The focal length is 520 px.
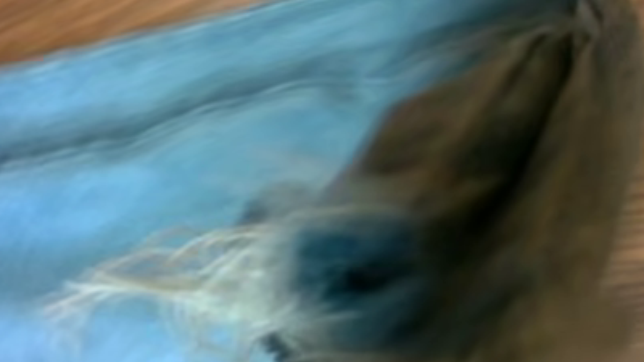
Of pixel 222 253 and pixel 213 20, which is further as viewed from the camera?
pixel 222 253

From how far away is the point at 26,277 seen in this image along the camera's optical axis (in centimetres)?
28.8

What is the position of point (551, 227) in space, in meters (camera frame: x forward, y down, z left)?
(0.221, 0.020, -0.099)

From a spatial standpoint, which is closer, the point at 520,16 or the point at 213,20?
the point at 520,16

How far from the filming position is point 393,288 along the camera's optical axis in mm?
234

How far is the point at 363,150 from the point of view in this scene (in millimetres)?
222

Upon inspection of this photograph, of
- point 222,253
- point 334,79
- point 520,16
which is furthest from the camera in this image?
point 222,253

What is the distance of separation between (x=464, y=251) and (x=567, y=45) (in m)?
0.095

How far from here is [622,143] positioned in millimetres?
204

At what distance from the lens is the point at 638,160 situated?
0.206 m

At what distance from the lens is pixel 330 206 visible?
9.09 inches

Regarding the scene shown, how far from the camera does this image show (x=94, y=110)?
0.835 feet

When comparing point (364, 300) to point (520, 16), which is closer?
point (520, 16)

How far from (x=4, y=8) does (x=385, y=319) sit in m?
0.233

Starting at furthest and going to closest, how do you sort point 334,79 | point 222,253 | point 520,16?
point 222,253 → point 334,79 → point 520,16

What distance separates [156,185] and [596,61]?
199mm

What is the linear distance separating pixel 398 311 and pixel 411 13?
129 mm

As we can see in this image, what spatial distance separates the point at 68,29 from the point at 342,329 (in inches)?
7.47

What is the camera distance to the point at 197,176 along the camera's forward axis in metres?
0.245

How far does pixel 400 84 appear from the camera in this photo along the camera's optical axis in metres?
0.213

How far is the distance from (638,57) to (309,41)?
0.130 metres

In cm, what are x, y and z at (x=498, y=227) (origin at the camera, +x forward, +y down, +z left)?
(22.3, 2.0, -7.6)

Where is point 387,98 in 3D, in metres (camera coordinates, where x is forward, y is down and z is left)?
(0.216, -0.034, -0.027)
